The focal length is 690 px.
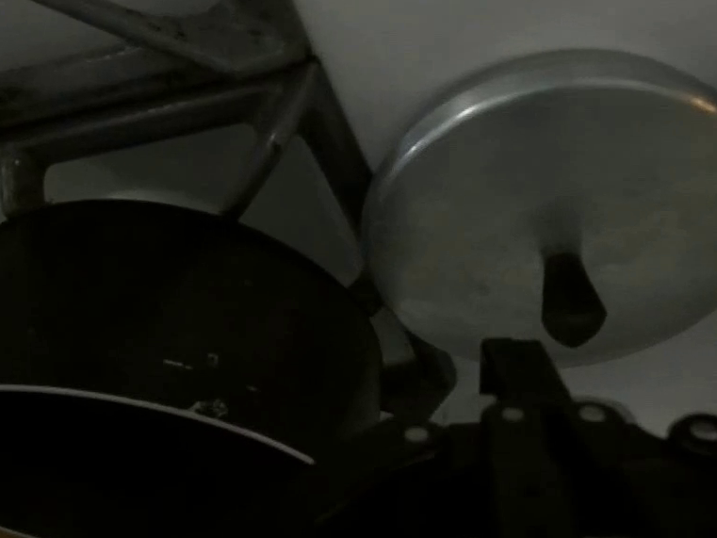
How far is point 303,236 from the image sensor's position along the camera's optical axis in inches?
12.67

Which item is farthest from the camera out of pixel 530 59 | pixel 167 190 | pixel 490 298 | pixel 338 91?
pixel 167 190

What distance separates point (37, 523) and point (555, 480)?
0.292m

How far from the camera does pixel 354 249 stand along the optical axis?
0.323 metres

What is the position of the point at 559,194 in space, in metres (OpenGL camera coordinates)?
(0.072, 0.027, -0.245)

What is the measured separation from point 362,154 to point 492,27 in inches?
2.83

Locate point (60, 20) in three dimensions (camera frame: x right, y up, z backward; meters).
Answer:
(-0.103, 0.087, -0.251)

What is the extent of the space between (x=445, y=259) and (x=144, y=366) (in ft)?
0.395

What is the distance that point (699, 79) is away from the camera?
232mm

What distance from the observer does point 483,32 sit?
231 mm

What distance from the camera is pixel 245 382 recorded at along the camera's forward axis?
21.9 centimetres

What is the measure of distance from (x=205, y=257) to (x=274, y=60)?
70mm

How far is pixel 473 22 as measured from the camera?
22.8 cm

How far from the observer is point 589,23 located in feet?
0.734

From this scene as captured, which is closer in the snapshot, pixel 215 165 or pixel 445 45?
pixel 445 45

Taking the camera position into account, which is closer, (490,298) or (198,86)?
(198,86)

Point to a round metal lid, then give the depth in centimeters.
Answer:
(633, 172), 23.6 centimeters

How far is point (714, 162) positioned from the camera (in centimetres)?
23.0
